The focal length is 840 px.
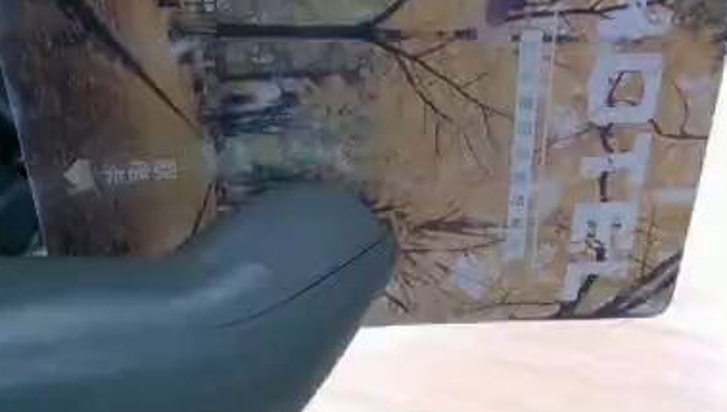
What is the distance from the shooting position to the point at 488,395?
24.4cm

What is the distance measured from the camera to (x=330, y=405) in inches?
9.36

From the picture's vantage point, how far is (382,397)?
0.790ft

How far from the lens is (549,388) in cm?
24.8

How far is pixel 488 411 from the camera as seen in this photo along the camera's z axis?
23.9cm

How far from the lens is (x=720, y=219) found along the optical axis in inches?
13.47

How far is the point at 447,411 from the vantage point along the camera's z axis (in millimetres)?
238
